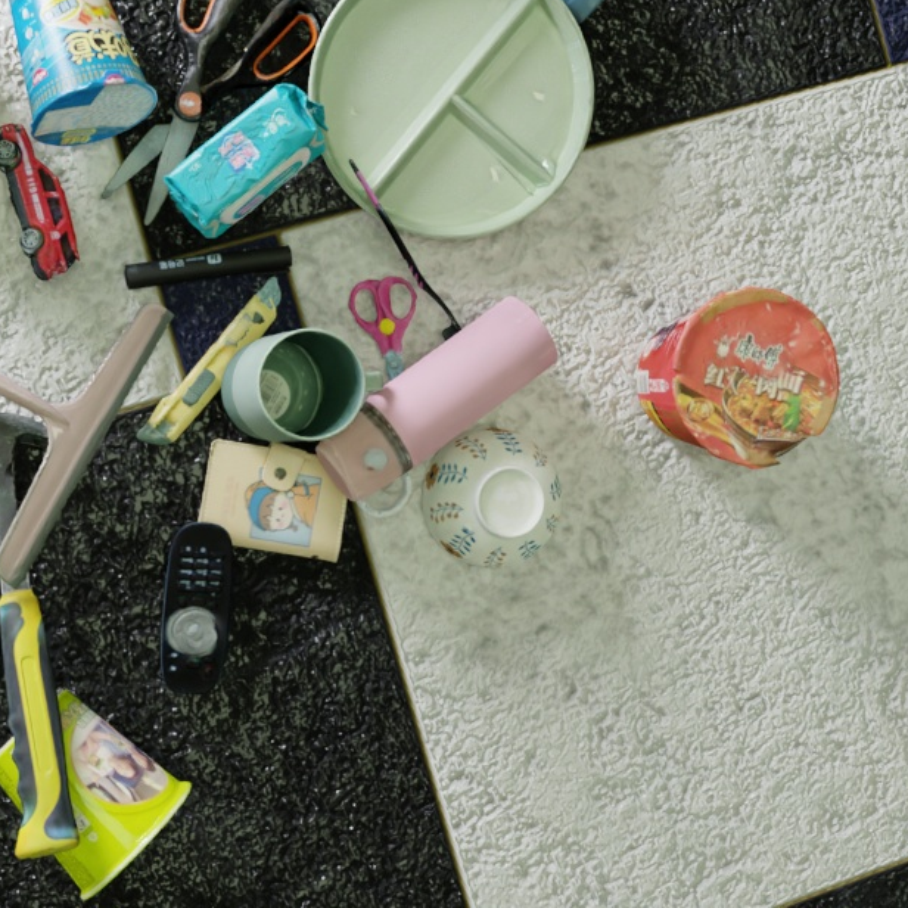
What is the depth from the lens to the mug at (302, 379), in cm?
102.4
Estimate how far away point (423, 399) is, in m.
1.019
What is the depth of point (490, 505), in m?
1.043
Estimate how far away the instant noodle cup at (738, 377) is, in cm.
108.0
